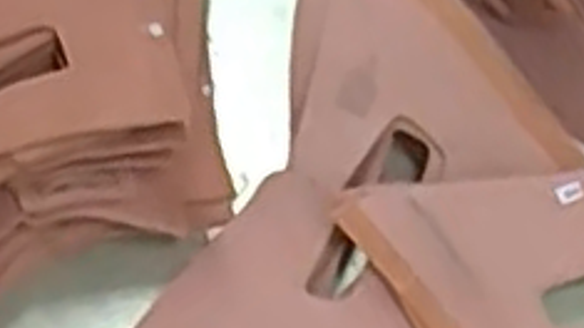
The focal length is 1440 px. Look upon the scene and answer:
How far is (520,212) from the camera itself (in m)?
0.632

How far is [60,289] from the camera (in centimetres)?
64.7

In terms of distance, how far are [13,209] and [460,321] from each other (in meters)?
0.198

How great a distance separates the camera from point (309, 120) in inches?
25.75

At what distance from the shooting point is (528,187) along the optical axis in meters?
0.635

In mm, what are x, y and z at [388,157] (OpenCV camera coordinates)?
(44, -3, 654)

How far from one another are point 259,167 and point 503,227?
123mm

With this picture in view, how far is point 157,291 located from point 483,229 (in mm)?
149

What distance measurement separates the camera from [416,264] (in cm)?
61.8

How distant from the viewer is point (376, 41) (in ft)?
2.131

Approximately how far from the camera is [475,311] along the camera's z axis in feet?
2.056

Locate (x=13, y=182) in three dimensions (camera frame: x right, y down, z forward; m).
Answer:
(-0.117, 0.008, 0.606)

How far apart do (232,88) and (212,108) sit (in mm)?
17

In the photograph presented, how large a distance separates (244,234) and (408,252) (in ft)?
0.276

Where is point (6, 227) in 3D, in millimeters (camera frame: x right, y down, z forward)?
(-122, 27, 617)

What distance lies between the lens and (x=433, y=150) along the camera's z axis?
0.654 metres

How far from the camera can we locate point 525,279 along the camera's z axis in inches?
24.89
